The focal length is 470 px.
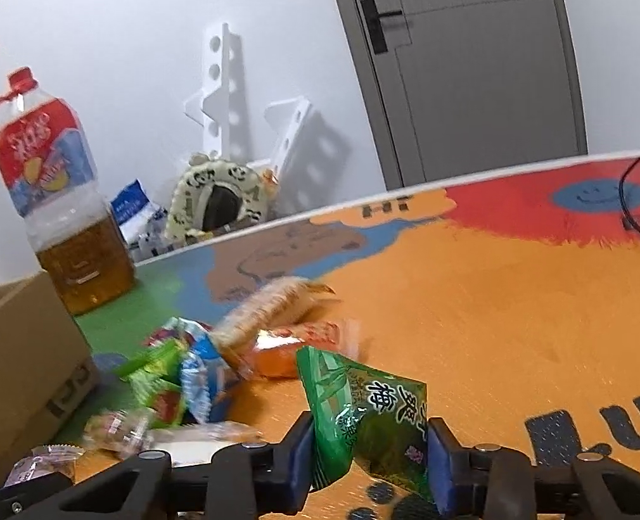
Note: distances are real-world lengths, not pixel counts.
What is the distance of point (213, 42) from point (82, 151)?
1.464 m

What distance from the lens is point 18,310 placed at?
0.905 feet

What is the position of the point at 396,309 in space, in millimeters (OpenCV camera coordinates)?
(50, 32, 305)

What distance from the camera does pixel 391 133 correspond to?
1.835 m

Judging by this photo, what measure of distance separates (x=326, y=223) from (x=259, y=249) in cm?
7.5

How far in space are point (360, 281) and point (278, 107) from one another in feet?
5.132

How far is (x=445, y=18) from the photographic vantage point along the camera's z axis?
1611 millimetres

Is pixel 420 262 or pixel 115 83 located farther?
pixel 115 83

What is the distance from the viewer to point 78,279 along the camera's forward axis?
48.8 cm

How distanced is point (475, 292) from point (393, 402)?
190 mm

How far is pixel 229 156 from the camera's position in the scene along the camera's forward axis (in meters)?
1.843

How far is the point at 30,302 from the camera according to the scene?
11.30 inches

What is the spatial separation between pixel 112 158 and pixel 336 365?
219.1 cm

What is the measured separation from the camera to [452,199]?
0.461 meters

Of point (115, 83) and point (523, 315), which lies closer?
point (523, 315)

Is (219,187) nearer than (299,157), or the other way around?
(219,187)

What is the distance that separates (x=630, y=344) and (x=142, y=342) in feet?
1.178

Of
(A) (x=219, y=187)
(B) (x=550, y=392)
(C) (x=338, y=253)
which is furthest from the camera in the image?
(A) (x=219, y=187)

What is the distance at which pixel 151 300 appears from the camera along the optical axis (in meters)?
0.465

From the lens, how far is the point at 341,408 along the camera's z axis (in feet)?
0.395

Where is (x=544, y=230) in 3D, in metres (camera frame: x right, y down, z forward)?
(0.176, -0.027, 0.344)

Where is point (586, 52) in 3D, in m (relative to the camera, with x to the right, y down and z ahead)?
(0.957, -0.807, 1.443)

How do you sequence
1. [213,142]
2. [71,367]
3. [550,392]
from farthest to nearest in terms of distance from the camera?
1. [213,142]
2. [71,367]
3. [550,392]
